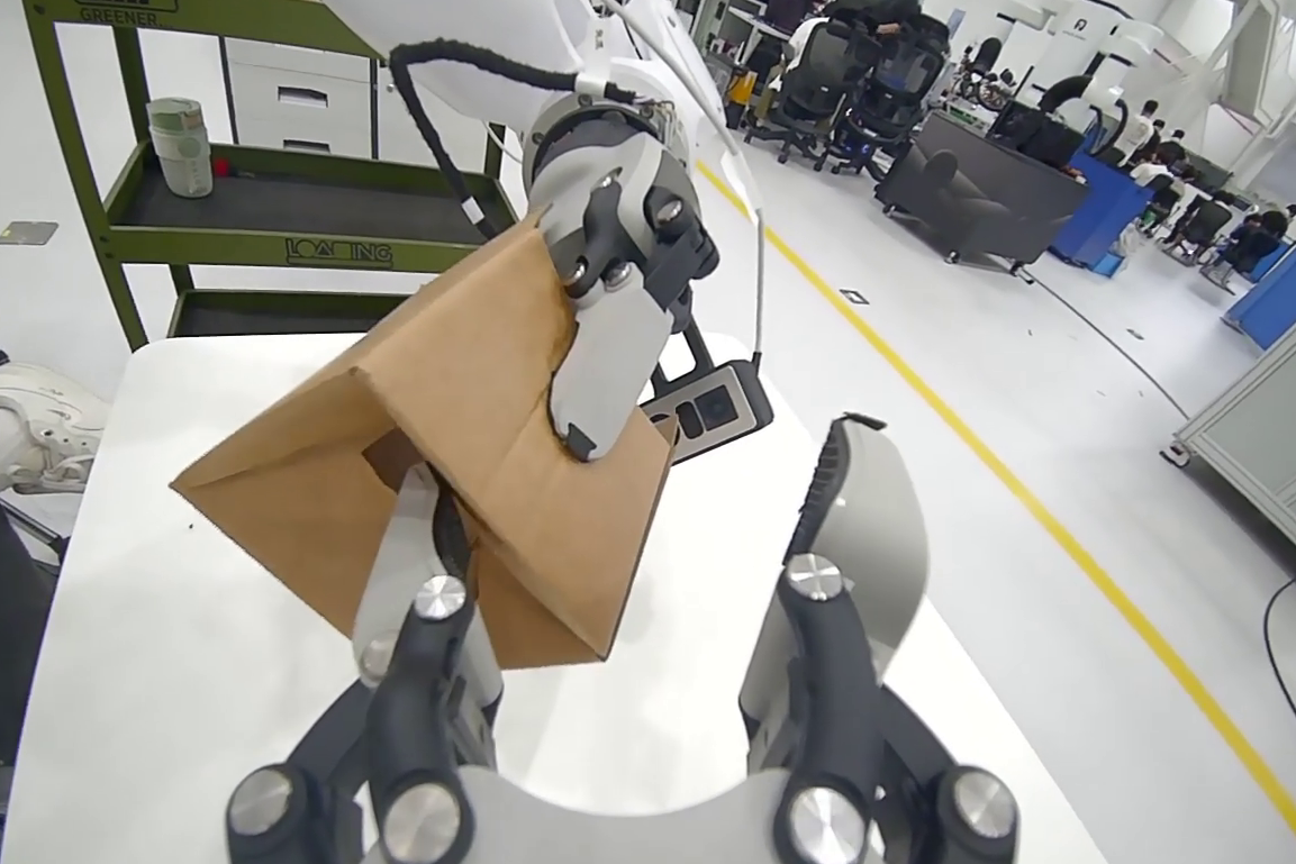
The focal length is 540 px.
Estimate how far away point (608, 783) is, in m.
0.302
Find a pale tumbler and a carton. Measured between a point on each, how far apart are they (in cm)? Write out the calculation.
Pale tumbler: at (175, 148), depth ≈ 72.9 cm
Carton: at (455, 445), depth ≈ 10.7 cm
Gap across the image ≈ 76.1 cm
Depth gap = 72.9 - 10.7 = 62.2 cm
Straight-line distance = √(gap across the image² + depth gap²) = √(76.1² + 62.2²) = 98.3 cm
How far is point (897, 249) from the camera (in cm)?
313.9
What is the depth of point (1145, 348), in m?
3.386
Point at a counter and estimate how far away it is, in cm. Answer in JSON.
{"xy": [170, 671], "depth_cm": 28.4}
